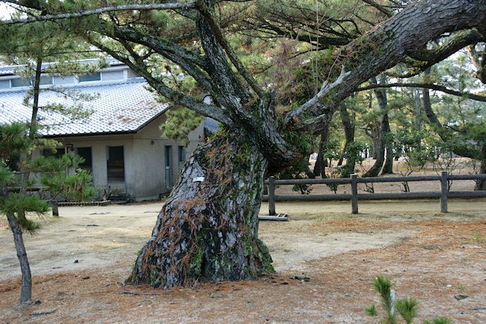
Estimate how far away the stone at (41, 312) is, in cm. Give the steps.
Opposite edges: (30, 313), (55, 310)
Real size ~ 24.0 cm
Size in pixels = sqrt((55 - 30)**2 + (313 - 310)**2) = 25 px
Focal length ~ 390 px
Distance = focal length * real size / size in pixels = 390 * 24.0 / 25 = 374.4 cm
